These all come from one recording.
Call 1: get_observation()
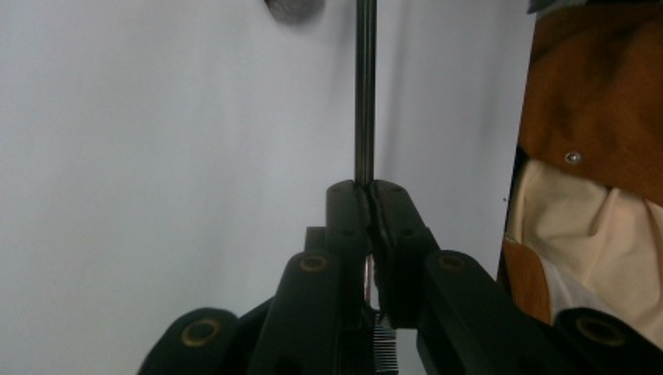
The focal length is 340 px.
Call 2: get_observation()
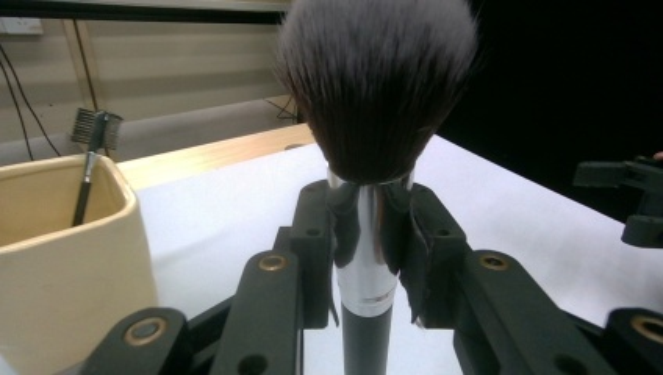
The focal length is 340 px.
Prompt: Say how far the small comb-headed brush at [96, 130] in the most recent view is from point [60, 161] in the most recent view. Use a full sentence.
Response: Between the small comb-headed brush at [96, 130] in the most recent view and point [60, 161] in the most recent view, the distance is 1.2 inches.

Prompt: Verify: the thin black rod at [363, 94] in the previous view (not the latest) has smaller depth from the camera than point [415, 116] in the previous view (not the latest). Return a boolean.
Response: true

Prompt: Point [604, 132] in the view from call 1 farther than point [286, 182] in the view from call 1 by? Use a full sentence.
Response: The front-to-back separation from point [286, 182] in the view from call 1 back to point [604, 132] in the view from call 1 is 1.7 inches.

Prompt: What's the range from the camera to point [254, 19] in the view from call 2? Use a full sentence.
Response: Point [254, 19] in the view from call 2 has a depth from the camera of 43.8 inches.

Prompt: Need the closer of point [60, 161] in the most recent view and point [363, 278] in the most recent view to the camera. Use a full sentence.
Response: Point [60, 161] in the most recent view and point [363, 278] in the most recent view differ in depth, and the closer of them is point [363, 278] in the most recent view.

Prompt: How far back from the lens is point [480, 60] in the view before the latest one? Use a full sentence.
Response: The scene depth at point [480, 60] in the view before the latest one is 8.7 inches.

